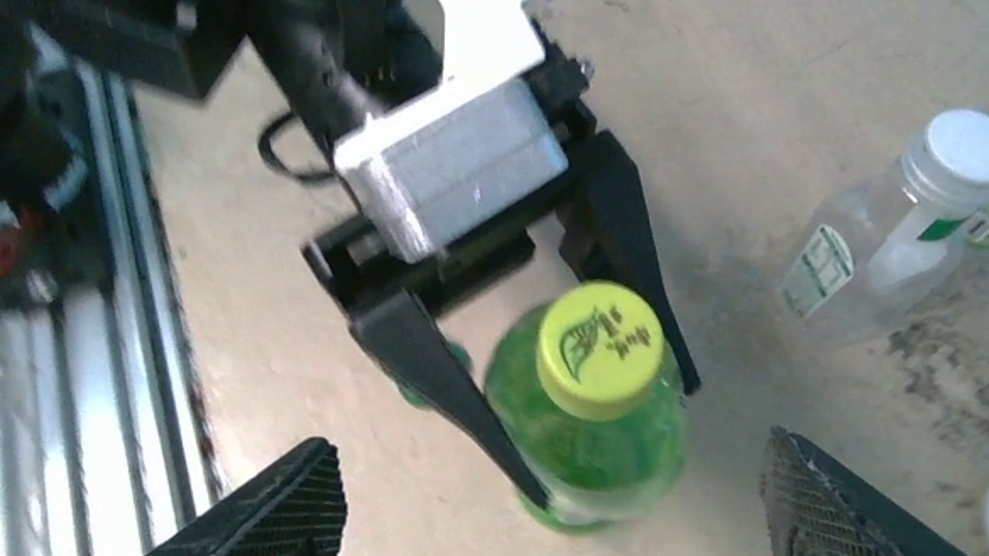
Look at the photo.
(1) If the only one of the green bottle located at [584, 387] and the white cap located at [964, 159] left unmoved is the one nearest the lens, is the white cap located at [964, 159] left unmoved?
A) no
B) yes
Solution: A) no
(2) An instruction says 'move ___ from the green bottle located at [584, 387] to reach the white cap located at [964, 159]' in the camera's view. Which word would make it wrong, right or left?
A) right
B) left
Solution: B) left
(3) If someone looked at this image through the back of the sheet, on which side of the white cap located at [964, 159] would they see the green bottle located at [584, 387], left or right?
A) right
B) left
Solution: A) right
